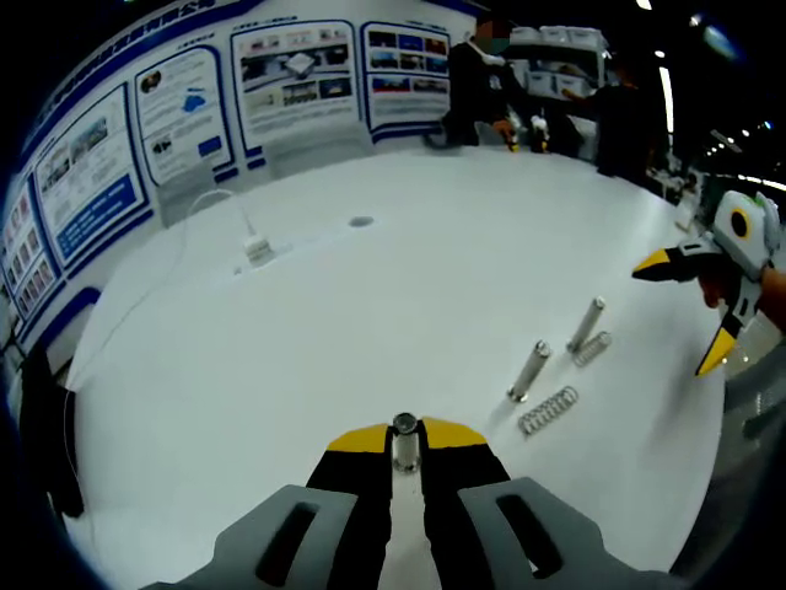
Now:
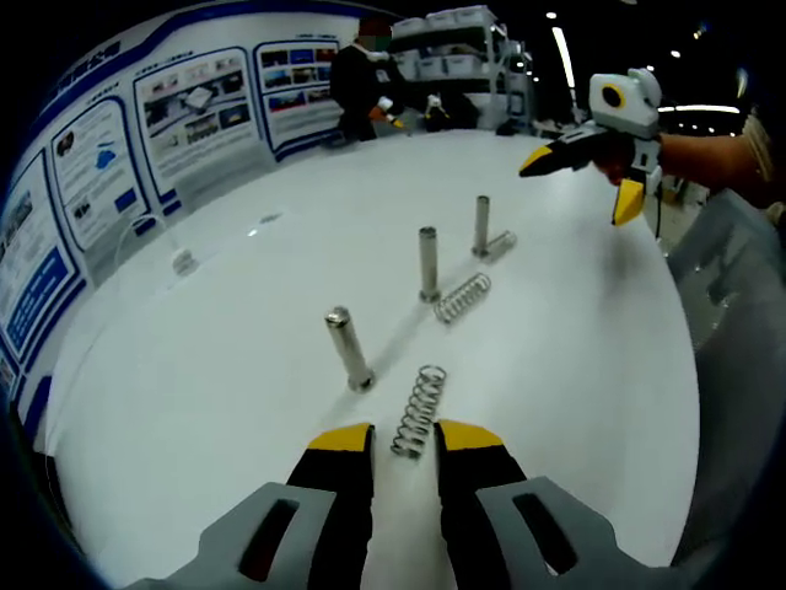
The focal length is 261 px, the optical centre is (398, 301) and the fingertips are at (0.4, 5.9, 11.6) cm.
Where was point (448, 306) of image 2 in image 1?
[533, 420]
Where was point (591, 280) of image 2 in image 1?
[660, 395]
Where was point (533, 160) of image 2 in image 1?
[649, 265]
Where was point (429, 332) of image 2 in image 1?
[507, 435]
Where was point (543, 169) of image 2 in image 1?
[654, 274]
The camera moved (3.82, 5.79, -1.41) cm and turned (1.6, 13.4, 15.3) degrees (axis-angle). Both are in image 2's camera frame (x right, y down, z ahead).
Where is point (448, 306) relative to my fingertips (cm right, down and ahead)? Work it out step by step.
Same point in image 1: (533, 420)
Lens distortion: too large to triangulate
Depth by eye: about 19.0 cm
Right of the camera = (x - centre x) * depth / focal length = (448 - 398) * 19.0 / 261 = 3.6 cm
Down from the camera = (y - centre y) * depth / focal length = (306 - 301) * 19.0 / 261 = 0.4 cm
Offset = (right, down, depth) - fingertips = (3.6, 0.4, 19.0) - (0.4, 5.9, 11.6) = (3.2, -5.5, 7.4) cm
Between the fingers? no
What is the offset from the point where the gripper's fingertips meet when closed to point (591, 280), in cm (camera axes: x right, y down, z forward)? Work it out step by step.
Same point in image 1: (660, 395)
Lens distortion: too large to triangulate
Depth by eye: about 19.8 cm
Right of the camera: about 18.3 cm
Down from the camera: about -2.0 cm
Offset = (right, down, depth) - fingertips = (18.3, -2.0, 19.8) - (0.4, 5.9, 11.6) = (17.9, -7.9, 8.2) cm
Between the fingers? no
